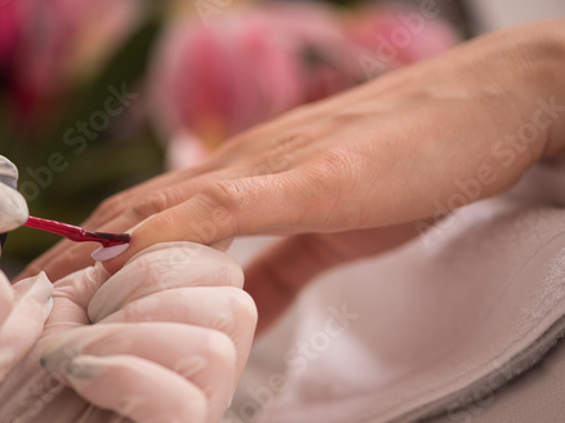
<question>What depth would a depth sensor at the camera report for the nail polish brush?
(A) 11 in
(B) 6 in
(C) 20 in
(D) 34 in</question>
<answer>(A) 11 in</answer>
